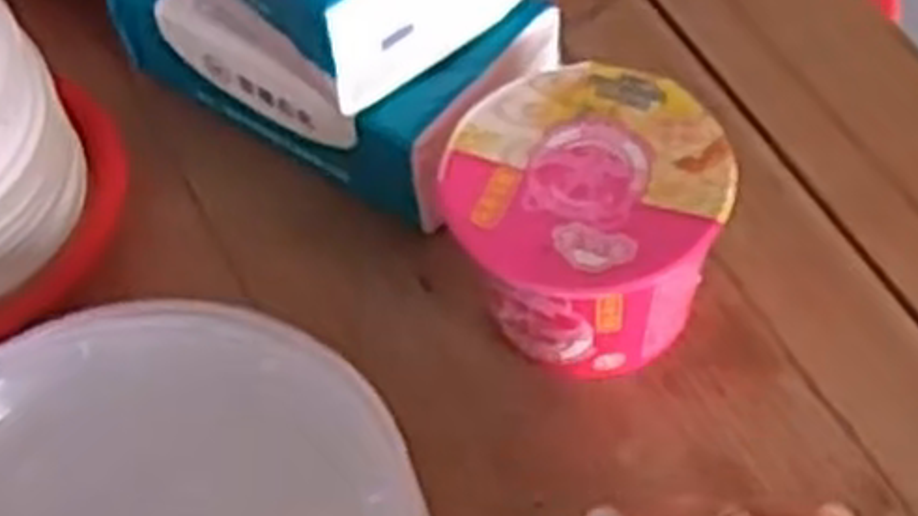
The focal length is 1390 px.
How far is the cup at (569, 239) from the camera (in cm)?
49.7
